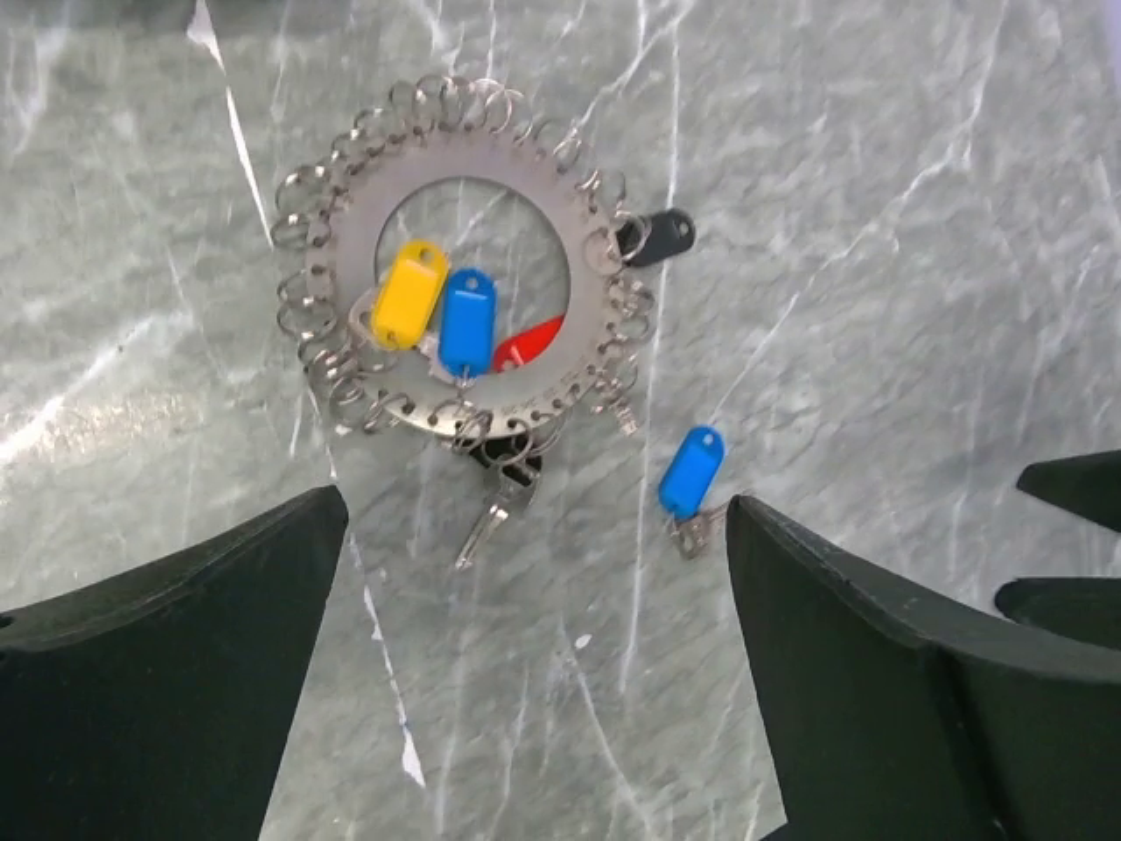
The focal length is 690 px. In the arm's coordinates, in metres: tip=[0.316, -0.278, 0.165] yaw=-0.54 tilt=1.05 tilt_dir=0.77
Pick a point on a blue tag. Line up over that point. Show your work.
Blue tag: at (690, 473)
Going straight down, the gripper lands at: (395, 501)
Gap right in the picture: about 0.140 m
Gap up in the picture: about 0.015 m
Picture right, in the arm's axes = (cos(yaw), sin(yaw)) = (cos(-0.54), sin(-0.54)) = (0.858, -0.514)
Picture up, in the arm's axes = (-sin(yaw), cos(yaw)) = (0.514, 0.858)
Move = gap right * picture right + gap up * picture up = 0.140 * (0.858, -0.514) + 0.015 * (0.514, 0.858) = (0.128, -0.059) m
Target = tip + move = (0.316, -0.278) + (0.128, -0.059) = (0.444, -0.337) m
Distance to move = sqrt(0.128^2 + (-0.059)^2) = 0.141 m
Lined up before the move (within 0.02 m)? 0.141 >= 0.02, so no
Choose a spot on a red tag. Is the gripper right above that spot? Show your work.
Red tag: at (519, 349)
Going straight down, the gripper lands at: (395, 501)
Gap right in the picture: about 0.050 m
Gap up in the picture: about 0.068 m
Picture right, in the arm's axes = (cos(yaw), sin(yaw)) = (cos(-0.54), sin(-0.54)) = (0.858, -0.514)
Picture up, in the arm's axes = (-sin(yaw), cos(yaw)) = (0.514, 0.858)
Move = gap right * picture right + gap up * picture up = 0.050 * (0.858, -0.514) + 0.068 * (0.514, 0.858) = (0.078, 0.033) m
Target = tip + move = (0.316, -0.278) + (0.078, 0.033) = (0.394, -0.245) m
Distance to move = sqrt(0.078^2 + 0.033^2) = 0.085 m
Lined up (within 0.02 m)? 0.085 >= 0.02, so no
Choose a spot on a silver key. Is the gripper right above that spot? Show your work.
Silver key: at (512, 498)
Going straight down, the gripper lands at: (395, 501)
Gap right in the picture: about 0.051 m
Gap up in the picture: about 0.001 m
Picture right, in the arm's axes = (cos(yaw), sin(yaw)) = (cos(-0.54), sin(-0.54)) = (0.858, -0.514)
Picture up, in the arm's axes = (-sin(yaw), cos(yaw)) = (0.514, 0.858)
Move = gap right * picture right + gap up * picture up = 0.051 * (0.858, -0.514) + 0.001 * (0.514, 0.858) = (0.044, -0.025) m
Target = tip + move = (0.316, -0.278) + (0.044, -0.025) = (0.360, -0.303) m
Distance to move = sqrt(0.044^2 + (-0.025)^2) = 0.051 m
Lined up (within 0.02 m)? 0.051 >= 0.02, so no
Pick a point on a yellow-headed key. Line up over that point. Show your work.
Yellow-headed key: at (410, 289)
Going straight down, the gripper lands at: (395, 501)
Gap right in the picture: about -0.001 m
Gap up in the picture: about 0.085 m
Picture right, in the arm's axes = (cos(yaw), sin(yaw)) = (cos(-0.54), sin(-0.54)) = (0.858, -0.514)
Picture up, in the arm's axes = (-sin(yaw), cos(yaw)) = (0.514, 0.858)
Move = gap right * picture right + gap up * picture up = -0.001 * (0.858, -0.514) + 0.085 * (0.514, 0.858) = (0.043, 0.073) m
Target = tip + move = (0.316, -0.278) + (0.043, 0.073) = (0.359, -0.205) m
Distance to move = sqrt(0.043^2 + 0.073^2) = 0.085 m
Lined up before the move (within 0.02 m)? 0.085 >= 0.02, so no
